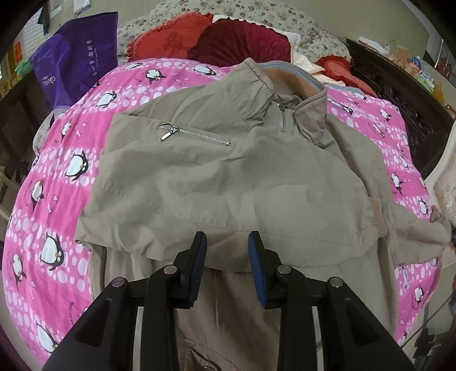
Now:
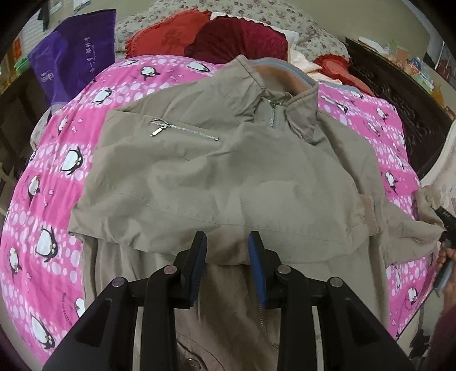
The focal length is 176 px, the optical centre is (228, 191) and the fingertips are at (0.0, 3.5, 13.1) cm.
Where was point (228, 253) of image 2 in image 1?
[244, 260]
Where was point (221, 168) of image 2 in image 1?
[234, 173]
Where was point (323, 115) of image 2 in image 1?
[332, 118]
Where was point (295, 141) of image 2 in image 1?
[306, 146]
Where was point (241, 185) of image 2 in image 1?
[254, 190]
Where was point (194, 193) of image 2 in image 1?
[207, 198]
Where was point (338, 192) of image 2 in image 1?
[347, 195]
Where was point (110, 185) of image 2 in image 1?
[119, 191]
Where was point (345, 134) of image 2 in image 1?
[353, 137]
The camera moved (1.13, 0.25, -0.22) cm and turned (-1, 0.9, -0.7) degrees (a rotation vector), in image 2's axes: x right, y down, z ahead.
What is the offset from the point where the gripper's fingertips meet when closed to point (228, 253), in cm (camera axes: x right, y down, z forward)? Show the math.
In image 1: (244, 260)
Lens distortion: too large to triangulate
Depth ≈ 14.9 cm
Right of the camera ≈ 0.0 cm
Down from the camera ≈ 5.6 cm
Offset = (right, down, depth) - fingertips = (0.0, 5.6, 14.9) - (0.0, 3.5, 13.1) = (0.0, 2.1, 1.8) cm
Is that point where the fingertips would close? no
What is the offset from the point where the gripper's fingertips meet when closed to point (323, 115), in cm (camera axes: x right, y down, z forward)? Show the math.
In image 1: (332, 118)
Lens distortion: too large to triangulate
Depth ≈ 22.9 cm
Right of the camera ≈ 15.1 cm
Down from the camera ≈ -12.0 cm
Offset = (right, down, depth) - fingertips = (15.1, -12.0, 22.9) - (0.0, 3.5, 13.1) = (15.1, -15.5, 9.8) cm
Is that point where the fingertips would close? no
